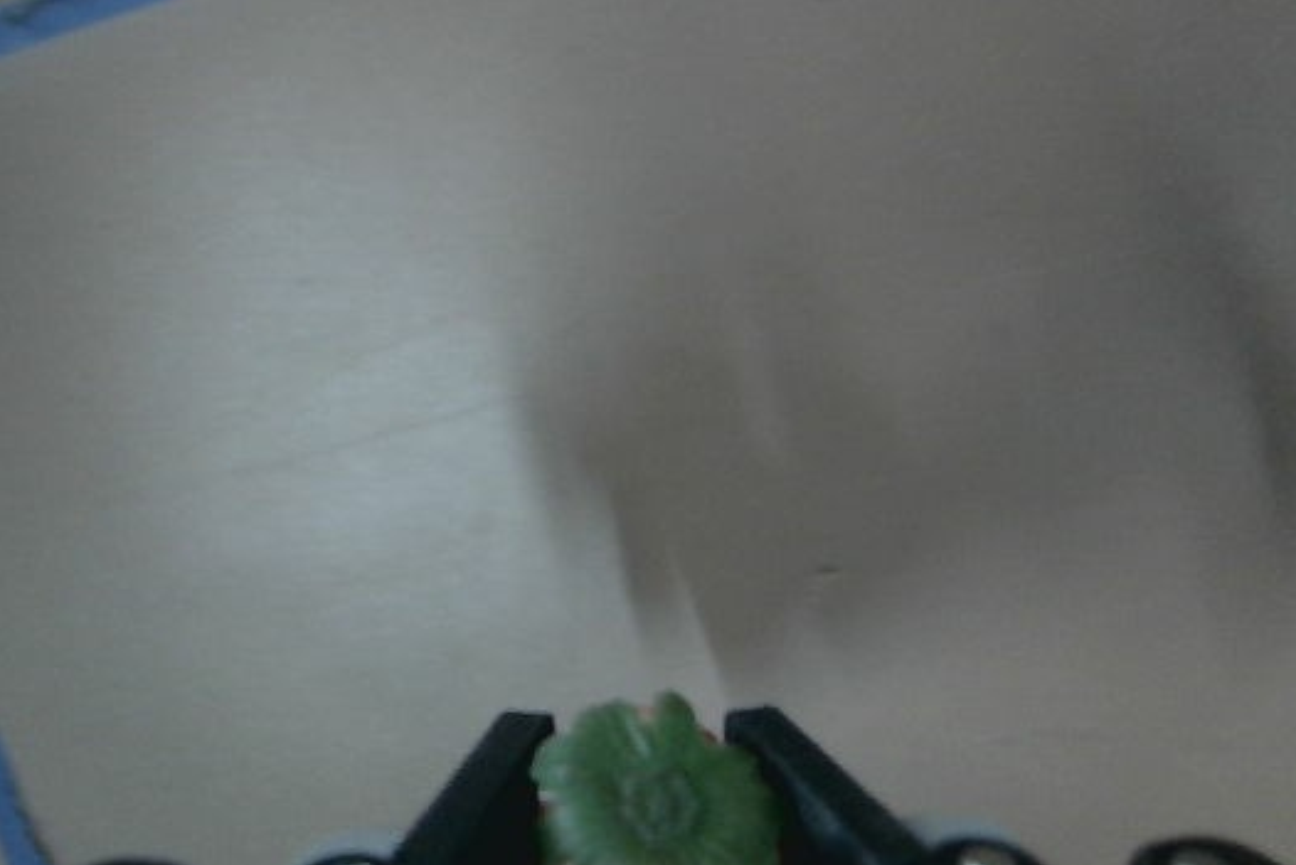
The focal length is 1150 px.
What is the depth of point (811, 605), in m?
0.177
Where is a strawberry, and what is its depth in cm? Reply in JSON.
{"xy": [659, 814], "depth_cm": 12.7}
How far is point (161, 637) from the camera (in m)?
0.196
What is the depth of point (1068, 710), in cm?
17.5
